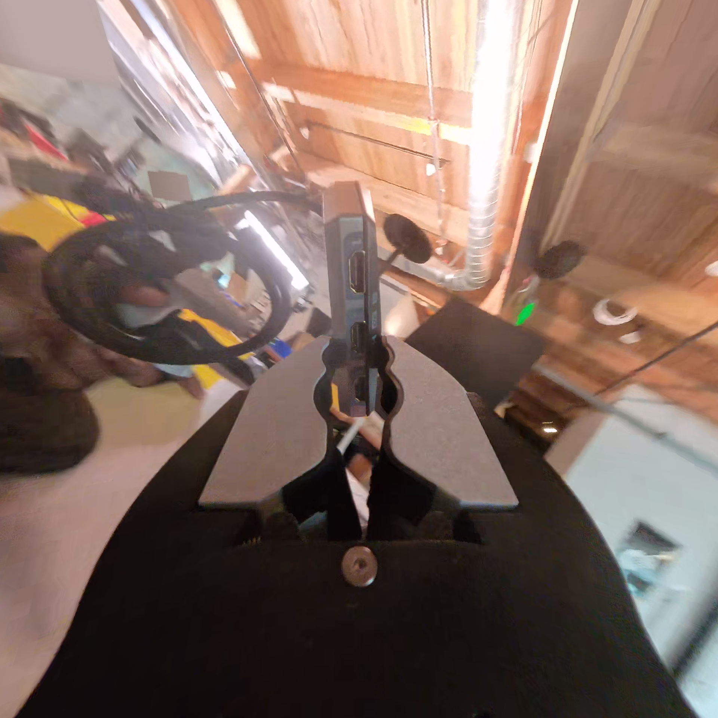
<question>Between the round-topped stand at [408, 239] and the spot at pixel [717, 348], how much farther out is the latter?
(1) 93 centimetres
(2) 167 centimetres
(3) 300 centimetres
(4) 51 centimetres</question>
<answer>1</answer>
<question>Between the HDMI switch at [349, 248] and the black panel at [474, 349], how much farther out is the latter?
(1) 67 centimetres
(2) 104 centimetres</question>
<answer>1</answer>
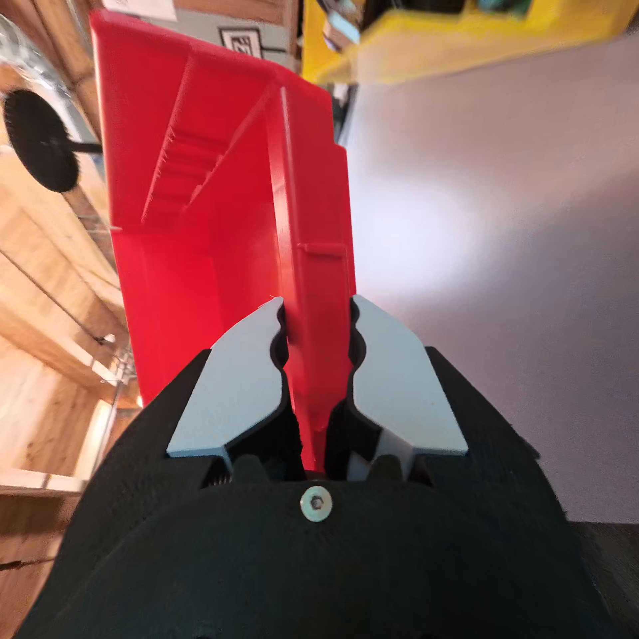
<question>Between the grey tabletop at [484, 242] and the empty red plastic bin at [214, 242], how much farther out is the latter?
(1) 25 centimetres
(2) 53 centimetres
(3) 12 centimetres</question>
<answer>3</answer>
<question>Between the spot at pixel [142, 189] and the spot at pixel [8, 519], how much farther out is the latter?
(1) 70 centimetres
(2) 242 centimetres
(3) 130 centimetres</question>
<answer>2</answer>
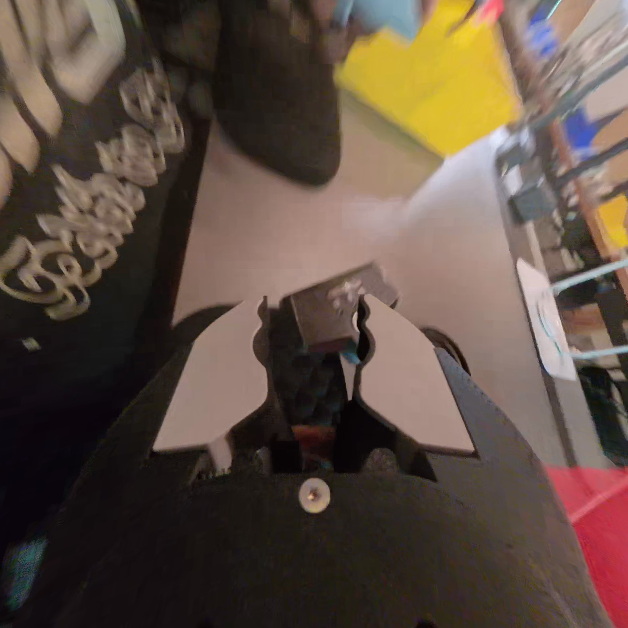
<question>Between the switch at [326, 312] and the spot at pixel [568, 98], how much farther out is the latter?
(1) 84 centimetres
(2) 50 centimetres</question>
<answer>2</answer>
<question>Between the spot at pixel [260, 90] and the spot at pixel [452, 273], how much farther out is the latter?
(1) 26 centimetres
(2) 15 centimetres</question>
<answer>2</answer>
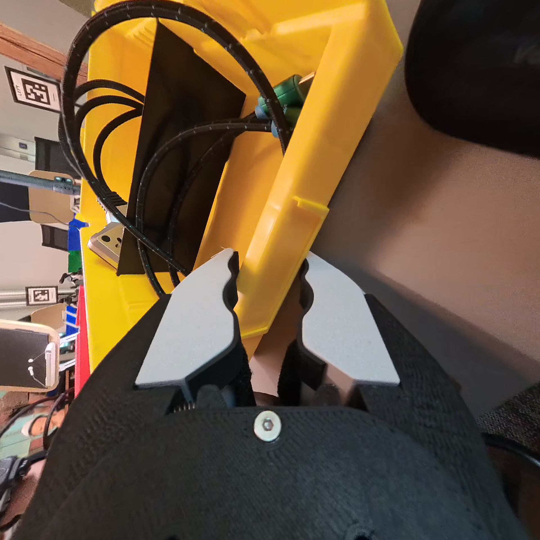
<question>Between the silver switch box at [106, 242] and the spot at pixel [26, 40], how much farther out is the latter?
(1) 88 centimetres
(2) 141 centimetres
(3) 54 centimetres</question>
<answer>2</answer>
